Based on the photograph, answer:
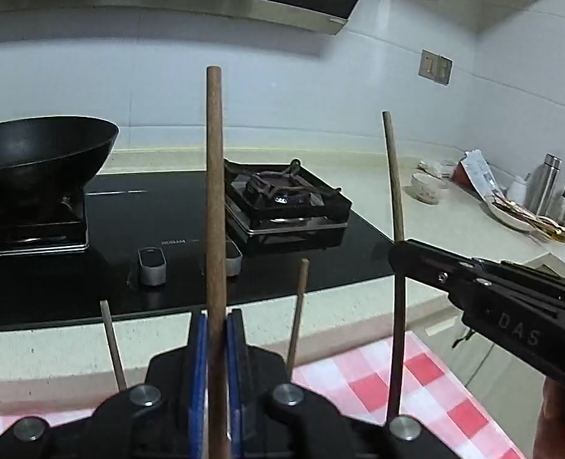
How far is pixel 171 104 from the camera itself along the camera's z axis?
2.683 ft

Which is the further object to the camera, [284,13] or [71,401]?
[284,13]

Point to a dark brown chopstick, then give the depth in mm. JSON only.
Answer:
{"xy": [215, 206], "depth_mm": 132}

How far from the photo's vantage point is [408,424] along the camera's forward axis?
69mm

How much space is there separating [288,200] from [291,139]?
1.346 ft

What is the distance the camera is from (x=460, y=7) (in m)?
1.089

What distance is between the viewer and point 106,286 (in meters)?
0.433

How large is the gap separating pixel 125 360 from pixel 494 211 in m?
1.043

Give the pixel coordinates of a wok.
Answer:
(22, 157)

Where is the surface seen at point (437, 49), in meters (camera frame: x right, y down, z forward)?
(0.558, -0.606, 1.126)

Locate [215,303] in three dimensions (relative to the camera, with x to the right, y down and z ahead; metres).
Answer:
(-0.022, 0.024, 0.120)

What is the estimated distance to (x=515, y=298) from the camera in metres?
0.131

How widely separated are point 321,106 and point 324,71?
4.02 inches

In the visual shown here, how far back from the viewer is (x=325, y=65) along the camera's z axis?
3.165ft

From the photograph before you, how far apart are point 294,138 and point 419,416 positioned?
0.780 m

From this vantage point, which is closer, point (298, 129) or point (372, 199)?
point (372, 199)

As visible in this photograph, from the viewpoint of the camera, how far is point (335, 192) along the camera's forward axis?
0.701 meters

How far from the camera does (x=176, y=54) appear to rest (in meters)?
0.765

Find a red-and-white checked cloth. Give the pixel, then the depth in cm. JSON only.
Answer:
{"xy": [341, 377], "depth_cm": 50.8}

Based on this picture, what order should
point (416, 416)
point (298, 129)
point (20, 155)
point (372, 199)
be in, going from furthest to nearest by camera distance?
point (298, 129)
point (372, 199)
point (20, 155)
point (416, 416)
